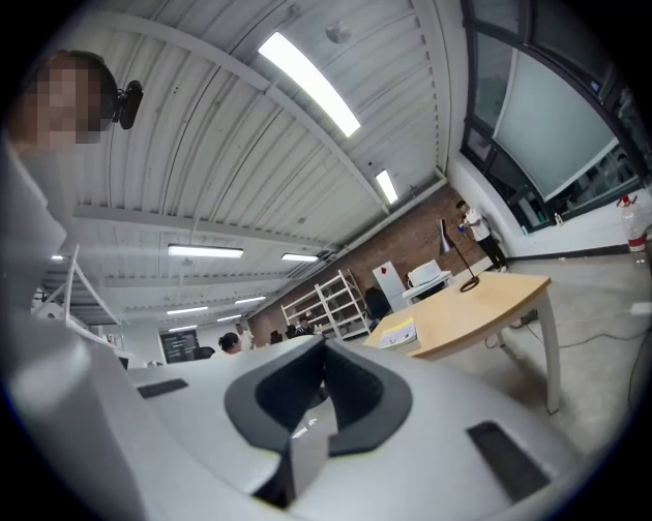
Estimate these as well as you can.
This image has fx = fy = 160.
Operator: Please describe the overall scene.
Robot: The photo shows a spacious indoor workspace with a white corrugated ceiling, long bright lights and a brick wall. A wooden-topped table stands near large dark-framed windows, and several people are present in the room. A gripper with dark jaws is in the foreground.
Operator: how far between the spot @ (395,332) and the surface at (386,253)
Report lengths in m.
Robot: Best guess: 4.0 m.
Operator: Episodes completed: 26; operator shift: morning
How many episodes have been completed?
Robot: 26 episodes have been completed.
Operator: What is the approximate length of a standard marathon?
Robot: About 42.2 kilometres.
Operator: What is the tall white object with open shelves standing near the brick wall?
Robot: A shelving rack.
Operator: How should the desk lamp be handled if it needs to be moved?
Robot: It should be lifted by its base and kept upright, with care taken not to pull on any cable.
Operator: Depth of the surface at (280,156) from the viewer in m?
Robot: 1.7 m from the camera.
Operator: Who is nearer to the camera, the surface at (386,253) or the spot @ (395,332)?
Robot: Pretty sure it's the spot @ (395,332).
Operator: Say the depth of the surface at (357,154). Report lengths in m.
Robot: The camera is 2.1 m from the surface at (357,154).
